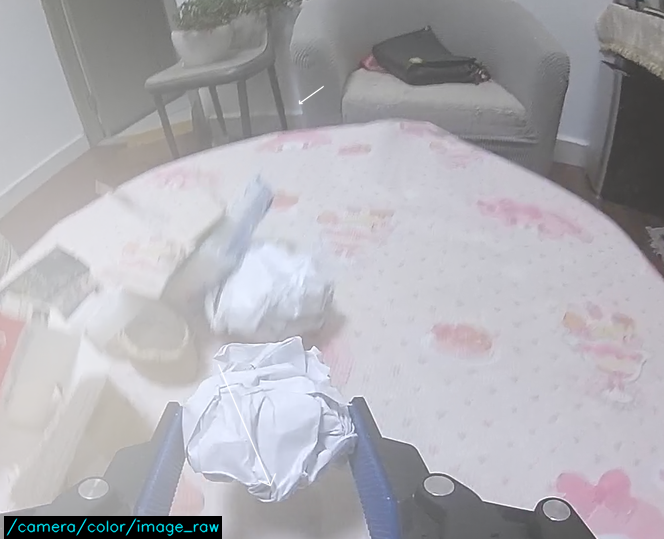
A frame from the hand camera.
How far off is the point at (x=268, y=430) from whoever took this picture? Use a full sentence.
The point at (x=268, y=430) has a depth from the camera of 3.9 inches.
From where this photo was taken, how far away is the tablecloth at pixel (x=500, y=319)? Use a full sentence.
The tablecloth at pixel (x=500, y=319) has a depth from the camera of 7.7 inches.
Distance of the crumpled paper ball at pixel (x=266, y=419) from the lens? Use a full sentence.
The camera is separated from the crumpled paper ball at pixel (x=266, y=419) by 4.0 inches.
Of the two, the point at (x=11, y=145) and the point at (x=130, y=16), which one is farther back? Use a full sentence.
Between the point at (x=11, y=145) and the point at (x=130, y=16), the greater distance from the camera belongs to the point at (x=130, y=16).
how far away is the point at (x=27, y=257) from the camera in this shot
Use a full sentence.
The camera depth at the point at (x=27, y=257) is 10.7 inches.
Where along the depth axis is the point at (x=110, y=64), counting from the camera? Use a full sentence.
The camera is separated from the point at (x=110, y=64) by 80.5 inches.
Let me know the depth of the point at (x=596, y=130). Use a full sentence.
Measured from the camera, the point at (x=596, y=130) is 48.3 inches away.
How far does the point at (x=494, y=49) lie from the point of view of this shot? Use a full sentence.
The point at (x=494, y=49) is at a depth of 40.7 inches.
